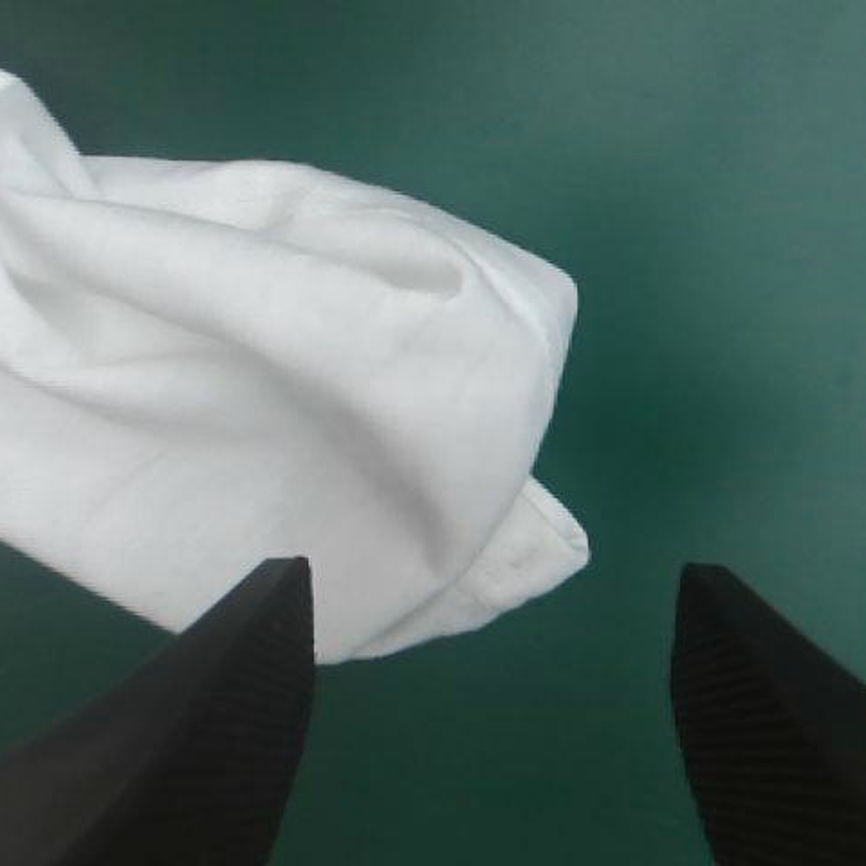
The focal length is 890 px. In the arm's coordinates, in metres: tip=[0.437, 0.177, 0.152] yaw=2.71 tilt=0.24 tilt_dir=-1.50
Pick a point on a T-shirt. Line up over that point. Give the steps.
T-shirt: pixel (233, 379)
Going straight down, the gripper lands at: (522, 514)
Gap right in the picture ≈ -0.052 m
Gap up in the picture ≈ 0.027 m
Picture right, in the arm's axes = (cos(yaw), sin(yaw)) = (cos(2.71), sin(2.71)) = (-0.908, 0.418)
Picture up, in the arm's axes = (-sin(yaw), cos(yaw)) = (-0.418, -0.908)
Move = gap right · picture right + gap up · picture up = -0.052 · (-0.908, 0.418) + 0.027 · (-0.418, -0.908) = (0.036, -0.046) m
Target = tip + move = (0.437, 0.177) + (0.036, -0.046) = (0.473, 0.131) m
Distance to move = √(0.036² + (-0.046)²) = 0.058 m
Lined up before the move (within 0.02 m)? 0.058 ≥ 0.02, so no
